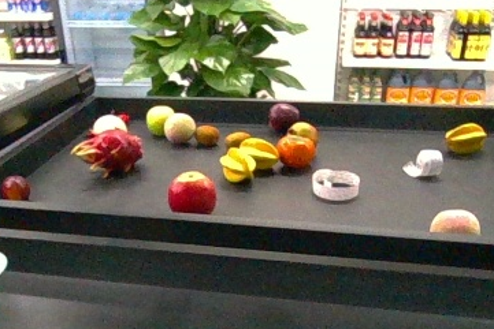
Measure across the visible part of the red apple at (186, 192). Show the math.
True span ≈ 8.8 cm
Opposite edges: (169, 192), (215, 192)
Span in pixels = 215 - 169 = 46 px
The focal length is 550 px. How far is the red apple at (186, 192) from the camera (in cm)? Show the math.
Distance from the camera = focal length × true span / span in pixels = 550 × 8.8 / 46 = 105.2 cm
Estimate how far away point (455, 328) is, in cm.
75.7
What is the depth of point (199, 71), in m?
2.055
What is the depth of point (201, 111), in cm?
154.8
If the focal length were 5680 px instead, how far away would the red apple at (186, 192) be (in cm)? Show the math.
Distance from the camera = focal length × true span / span in pixels = 5680 × 8.8 / 46 = 1086.6 cm
